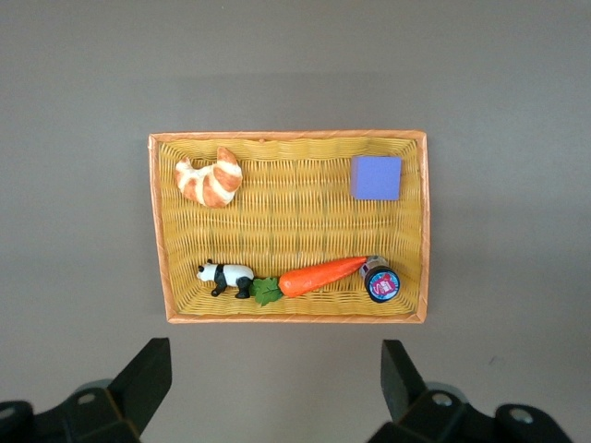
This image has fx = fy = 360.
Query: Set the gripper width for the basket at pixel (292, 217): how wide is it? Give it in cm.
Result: 27.8 centimetres wide.
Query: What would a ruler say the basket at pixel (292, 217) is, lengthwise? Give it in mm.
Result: It measures roughly 397 millimetres.
